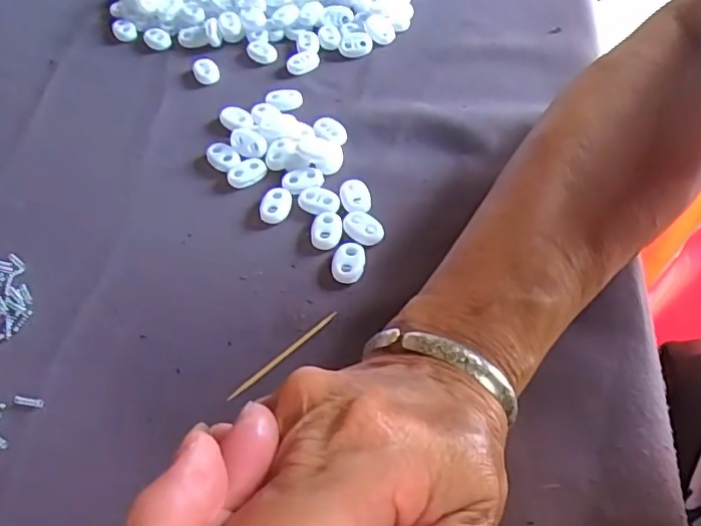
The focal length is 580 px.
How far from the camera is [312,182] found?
0.311 metres

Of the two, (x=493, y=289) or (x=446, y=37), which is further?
(x=446, y=37)

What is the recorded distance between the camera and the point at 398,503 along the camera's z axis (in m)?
0.130

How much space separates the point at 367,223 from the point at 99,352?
139 mm

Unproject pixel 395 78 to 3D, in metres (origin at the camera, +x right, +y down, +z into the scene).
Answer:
(0.029, -0.119, 0.373)

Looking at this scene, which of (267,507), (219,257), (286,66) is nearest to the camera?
(267,507)

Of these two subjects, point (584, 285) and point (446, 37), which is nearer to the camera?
point (584, 285)

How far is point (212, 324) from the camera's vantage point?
0.267 metres

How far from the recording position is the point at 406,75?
37.6 centimetres

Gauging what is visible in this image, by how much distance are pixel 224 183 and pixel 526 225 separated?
170mm

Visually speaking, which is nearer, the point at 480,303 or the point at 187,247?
the point at 480,303

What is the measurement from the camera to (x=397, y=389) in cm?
15.8

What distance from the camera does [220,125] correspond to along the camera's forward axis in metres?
0.350

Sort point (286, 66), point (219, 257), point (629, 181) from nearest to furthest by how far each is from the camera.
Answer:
1. point (629, 181)
2. point (219, 257)
3. point (286, 66)

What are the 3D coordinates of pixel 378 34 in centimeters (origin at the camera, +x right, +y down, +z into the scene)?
(1.9, -15.5, 39.3)

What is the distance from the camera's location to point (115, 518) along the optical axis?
217 mm

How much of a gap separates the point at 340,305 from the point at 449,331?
0.246 feet

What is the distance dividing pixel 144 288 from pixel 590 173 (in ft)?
0.690

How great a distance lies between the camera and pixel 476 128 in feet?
1.104

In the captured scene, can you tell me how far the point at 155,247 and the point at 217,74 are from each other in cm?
13.9

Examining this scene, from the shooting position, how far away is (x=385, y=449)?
13.2 centimetres

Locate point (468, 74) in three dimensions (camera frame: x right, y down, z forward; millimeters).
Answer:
(77, -122, 375)

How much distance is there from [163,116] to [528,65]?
235mm
